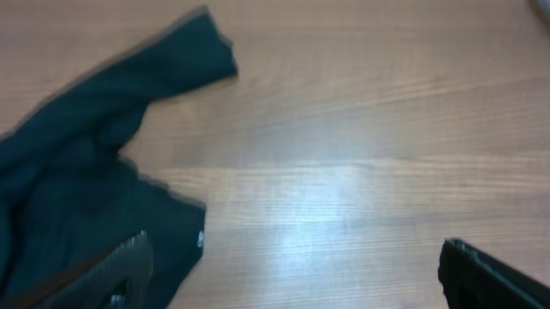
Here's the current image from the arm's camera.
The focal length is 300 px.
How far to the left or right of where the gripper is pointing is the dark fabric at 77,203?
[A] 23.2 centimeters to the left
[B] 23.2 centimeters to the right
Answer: [A] 23.2 centimeters to the left
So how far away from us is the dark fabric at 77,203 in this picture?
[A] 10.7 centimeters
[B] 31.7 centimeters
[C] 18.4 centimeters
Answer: [B] 31.7 centimeters
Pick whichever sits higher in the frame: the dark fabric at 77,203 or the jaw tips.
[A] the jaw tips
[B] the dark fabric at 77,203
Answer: [B] the dark fabric at 77,203
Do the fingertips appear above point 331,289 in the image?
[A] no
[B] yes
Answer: [B] yes
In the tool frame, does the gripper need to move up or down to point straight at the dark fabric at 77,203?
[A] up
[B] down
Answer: [B] down
